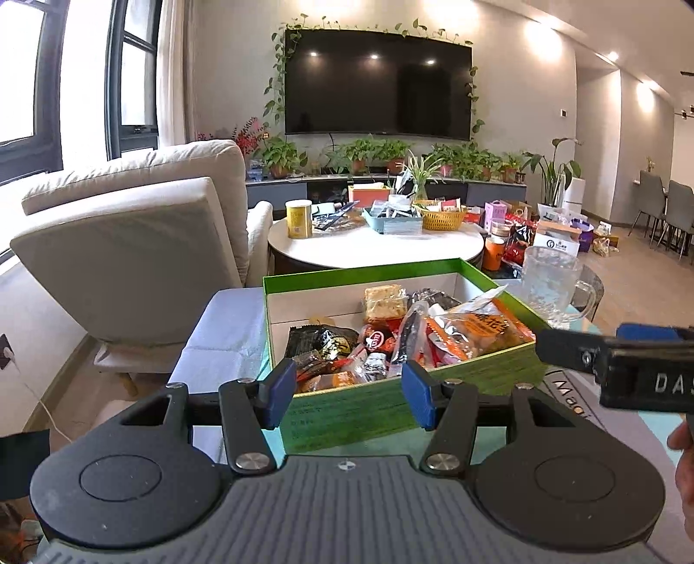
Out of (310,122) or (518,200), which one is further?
(518,200)

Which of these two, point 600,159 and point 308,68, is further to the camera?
point 600,159

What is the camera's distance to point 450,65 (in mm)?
2173

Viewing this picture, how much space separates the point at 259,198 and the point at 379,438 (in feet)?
7.822

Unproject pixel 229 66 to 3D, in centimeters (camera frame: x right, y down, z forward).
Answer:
(-92.5, -178.3, 200.9)

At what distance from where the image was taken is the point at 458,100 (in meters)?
2.330

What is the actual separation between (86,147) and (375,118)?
2.093 meters

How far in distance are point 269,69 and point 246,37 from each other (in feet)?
1.204

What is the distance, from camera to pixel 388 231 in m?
1.055

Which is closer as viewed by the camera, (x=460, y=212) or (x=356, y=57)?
(x=460, y=212)

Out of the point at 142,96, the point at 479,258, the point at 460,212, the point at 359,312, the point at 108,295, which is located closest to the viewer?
the point at 359,312

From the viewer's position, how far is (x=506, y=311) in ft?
0.996

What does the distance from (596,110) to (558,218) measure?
6.608ft

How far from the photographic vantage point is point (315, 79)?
215.0 cm

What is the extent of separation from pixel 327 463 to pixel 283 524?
19mm

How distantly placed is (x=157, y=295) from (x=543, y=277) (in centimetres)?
77.2

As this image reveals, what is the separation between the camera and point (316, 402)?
222 millimetres

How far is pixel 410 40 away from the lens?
205.1cm

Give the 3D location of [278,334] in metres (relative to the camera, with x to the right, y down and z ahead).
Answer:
(-0.084, 0.055, 0.399)

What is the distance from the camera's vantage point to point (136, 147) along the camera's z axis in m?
1.664

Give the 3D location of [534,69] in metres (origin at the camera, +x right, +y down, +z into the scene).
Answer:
(1.836, -2.153, 2.207)

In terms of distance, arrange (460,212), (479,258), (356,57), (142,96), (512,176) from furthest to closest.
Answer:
(512,176) > (356,57) > (142,96) > (460,212) > (479,258)

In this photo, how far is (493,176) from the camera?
2.570 metres
